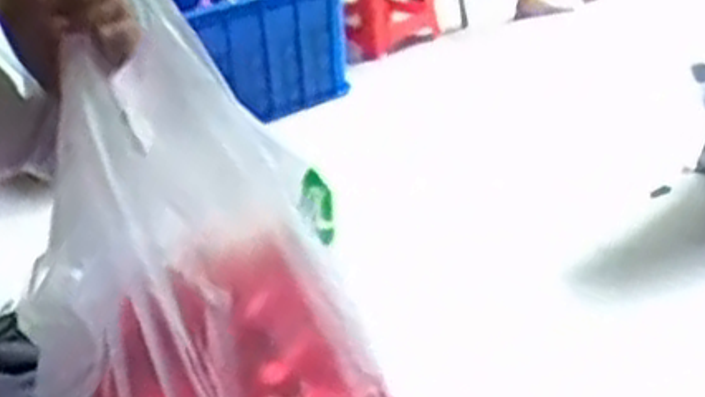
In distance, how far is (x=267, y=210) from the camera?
2.559 ft

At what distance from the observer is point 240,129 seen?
75.9cm

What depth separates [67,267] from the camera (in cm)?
75.3

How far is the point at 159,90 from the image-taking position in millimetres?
760

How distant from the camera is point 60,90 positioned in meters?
0.743

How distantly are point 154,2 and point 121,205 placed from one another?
0.126m

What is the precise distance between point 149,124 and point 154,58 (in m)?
0.056

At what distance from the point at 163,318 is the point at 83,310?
0.189ft

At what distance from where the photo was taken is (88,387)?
79.5cm

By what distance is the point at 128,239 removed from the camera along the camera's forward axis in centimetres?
72.7

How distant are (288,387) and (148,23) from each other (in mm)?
282

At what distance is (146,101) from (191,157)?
46 mm

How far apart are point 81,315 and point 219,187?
12.4cm

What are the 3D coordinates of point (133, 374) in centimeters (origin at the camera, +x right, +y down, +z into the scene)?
(-14.7, 11.9, 77.9)

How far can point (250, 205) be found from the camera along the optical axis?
30.78 inches

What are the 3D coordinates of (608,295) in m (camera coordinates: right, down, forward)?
(0.457, 0.173, 2.040)

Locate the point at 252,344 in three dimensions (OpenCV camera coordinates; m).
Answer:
(-0.071, 0.105, 0.826)

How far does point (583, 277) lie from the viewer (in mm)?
2064
